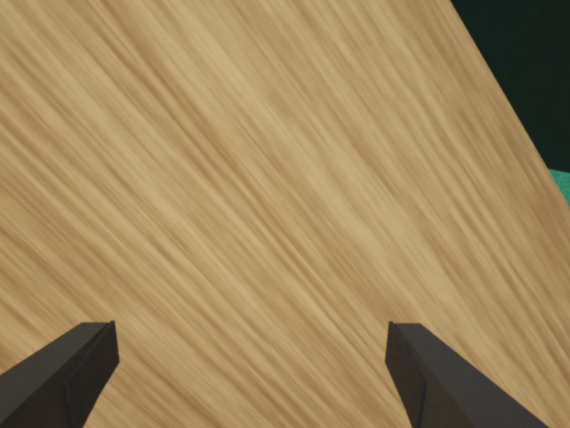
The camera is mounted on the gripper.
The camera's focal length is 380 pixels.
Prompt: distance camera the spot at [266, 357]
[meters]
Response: Approx. 0.197 m

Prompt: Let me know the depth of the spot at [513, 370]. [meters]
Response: Approx. 0.206 m

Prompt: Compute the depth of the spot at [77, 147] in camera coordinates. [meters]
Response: Approx. 0.166 m

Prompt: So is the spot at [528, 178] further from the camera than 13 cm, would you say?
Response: Yes

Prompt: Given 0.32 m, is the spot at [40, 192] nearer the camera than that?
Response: Yes

